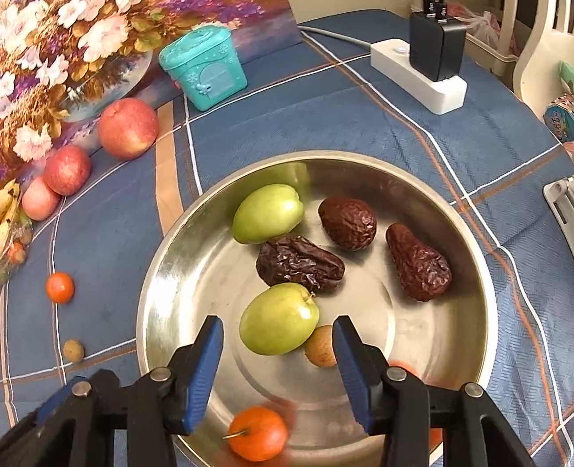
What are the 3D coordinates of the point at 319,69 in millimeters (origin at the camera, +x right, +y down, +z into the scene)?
(40, -193, 277)

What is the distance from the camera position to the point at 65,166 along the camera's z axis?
0.266 metres

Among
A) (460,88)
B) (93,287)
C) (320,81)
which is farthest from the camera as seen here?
(320,81)

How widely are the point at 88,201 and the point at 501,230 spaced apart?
430mm

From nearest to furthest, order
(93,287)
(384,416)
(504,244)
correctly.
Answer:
(384,416), (504,244), (93,287)

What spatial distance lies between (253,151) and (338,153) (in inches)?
3.20

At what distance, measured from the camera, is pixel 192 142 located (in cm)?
26.1

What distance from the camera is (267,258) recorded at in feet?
0.524

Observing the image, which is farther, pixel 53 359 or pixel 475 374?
pixel 53 359

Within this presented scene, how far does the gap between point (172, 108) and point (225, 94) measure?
0.089 metres

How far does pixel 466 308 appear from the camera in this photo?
132 millimetres

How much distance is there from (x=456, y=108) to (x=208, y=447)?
1.143ft

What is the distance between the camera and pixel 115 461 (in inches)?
5.59

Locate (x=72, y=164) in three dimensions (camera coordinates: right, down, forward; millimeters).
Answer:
(-282, -99, 272)

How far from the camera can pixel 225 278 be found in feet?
0.638

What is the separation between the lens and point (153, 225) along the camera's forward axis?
0.225 m

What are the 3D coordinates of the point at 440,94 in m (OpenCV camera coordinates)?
(0.141, -0.130, 0.200)

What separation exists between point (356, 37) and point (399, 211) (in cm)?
29.2

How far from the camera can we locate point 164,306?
17.5cm

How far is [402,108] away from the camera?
0.742 feet

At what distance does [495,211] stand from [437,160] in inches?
2.42

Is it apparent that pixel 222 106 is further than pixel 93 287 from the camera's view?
Yes

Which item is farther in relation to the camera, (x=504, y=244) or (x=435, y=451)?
(x=504, y=244)
